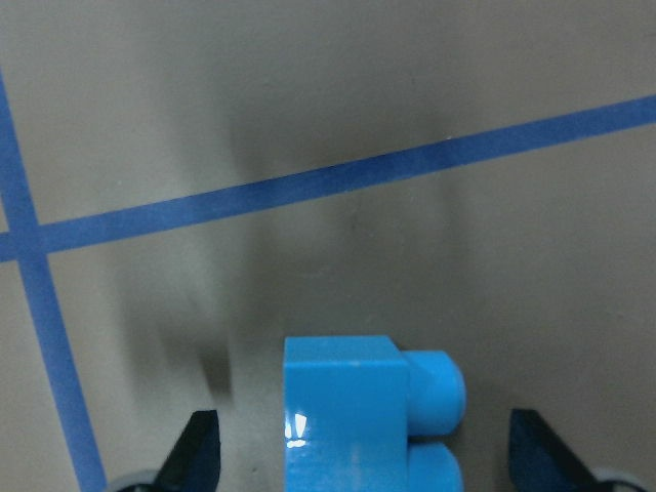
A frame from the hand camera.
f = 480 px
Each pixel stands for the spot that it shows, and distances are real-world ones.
Prompt: distance between point 14,187 and point 24,440? No need to be exact.
Response: 9 centimetres

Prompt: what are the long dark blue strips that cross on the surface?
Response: strips of tape

Prompt: Estimate the distance that separates point 290,306 and the light blue block at pixel 349,410. No need to be exact.
Response: 4 centimetres

Prompt: How far away from the viewer does point 185,81 sit? No need to be exact.
Response: 16 centimetres

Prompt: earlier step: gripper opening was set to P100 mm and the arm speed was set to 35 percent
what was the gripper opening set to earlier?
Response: the gripper opening was set to P100 mm.

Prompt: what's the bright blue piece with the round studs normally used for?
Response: it's normally used for building things by snapping it together with other pieces.

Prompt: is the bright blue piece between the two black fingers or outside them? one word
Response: between

Prompt: Which is farther from the spot the photo was taken from, point 13,448 or the light blue block at pixel 349,410?
Response: Point 13,448

